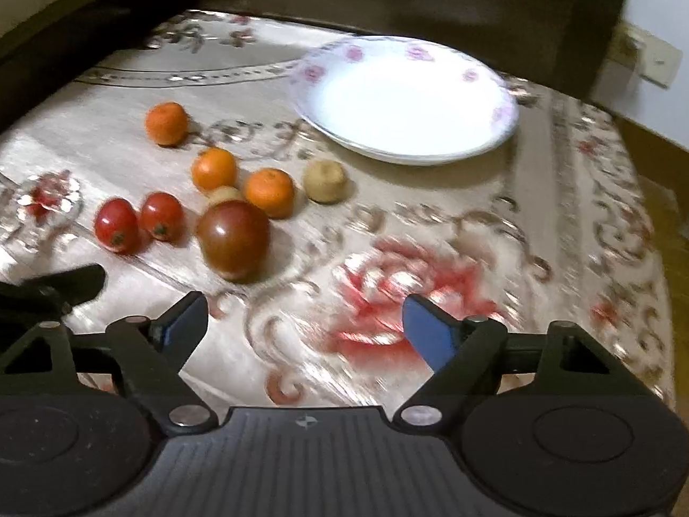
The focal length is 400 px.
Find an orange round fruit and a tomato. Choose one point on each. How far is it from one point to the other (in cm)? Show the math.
Orange round fruit: at (268, 187), depth ≈ 23.7 cm
Tomato: at (162, 214), depth ≈ 22.2 cm
Difference across the image ≈ 6.4 cm
Depth difference = 23.7 − 22.2 = 1.5 cm
Straight-line distance = √(difference across the image² + depth difference²) = √(6.4² + 1.5²) = 6.6 cm
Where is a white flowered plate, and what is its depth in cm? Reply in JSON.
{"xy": [405, 101], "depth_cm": 32.5}
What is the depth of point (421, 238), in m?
0.23
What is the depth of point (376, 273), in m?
0.22
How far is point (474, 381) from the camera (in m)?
0.06
